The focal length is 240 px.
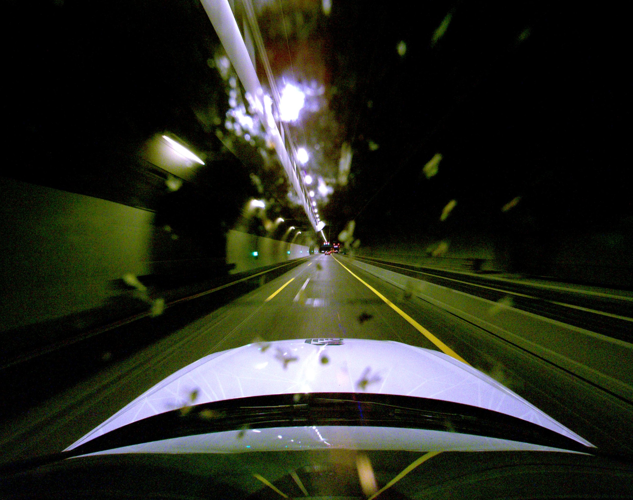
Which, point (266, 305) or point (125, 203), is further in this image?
point (125, 203)

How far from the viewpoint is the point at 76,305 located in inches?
235

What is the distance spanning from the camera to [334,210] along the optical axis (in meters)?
39.0

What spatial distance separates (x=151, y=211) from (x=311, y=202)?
2116cm

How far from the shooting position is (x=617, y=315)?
17.3 ft

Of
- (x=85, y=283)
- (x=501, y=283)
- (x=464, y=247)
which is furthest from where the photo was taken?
(x=464, y=247)

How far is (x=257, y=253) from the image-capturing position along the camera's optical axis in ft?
74.7

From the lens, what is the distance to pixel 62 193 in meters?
5.65

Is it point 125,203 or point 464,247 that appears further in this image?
point 464,247

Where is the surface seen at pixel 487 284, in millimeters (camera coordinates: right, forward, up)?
(7081, 10088, -1505)

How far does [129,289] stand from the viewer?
25.1 ft

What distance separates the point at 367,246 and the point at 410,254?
3039cm

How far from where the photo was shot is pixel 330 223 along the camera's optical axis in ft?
149

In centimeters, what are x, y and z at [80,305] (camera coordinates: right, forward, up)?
(-617, 607, -144)

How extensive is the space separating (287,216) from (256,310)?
18.5m

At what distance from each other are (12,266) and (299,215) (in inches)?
781

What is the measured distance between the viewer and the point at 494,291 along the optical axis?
8291 mm

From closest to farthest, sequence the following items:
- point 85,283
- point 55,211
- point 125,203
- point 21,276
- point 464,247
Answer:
point 21,276
point 55,211
point 85,283
point 125,203
point 464,247

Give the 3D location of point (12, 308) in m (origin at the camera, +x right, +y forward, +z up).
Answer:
(-6.25, 4.80, -1.20)

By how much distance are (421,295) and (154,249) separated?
1096 centimetres

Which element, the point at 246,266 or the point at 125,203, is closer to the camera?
the point at 125,203

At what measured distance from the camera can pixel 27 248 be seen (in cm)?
516

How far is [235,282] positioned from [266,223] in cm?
1117
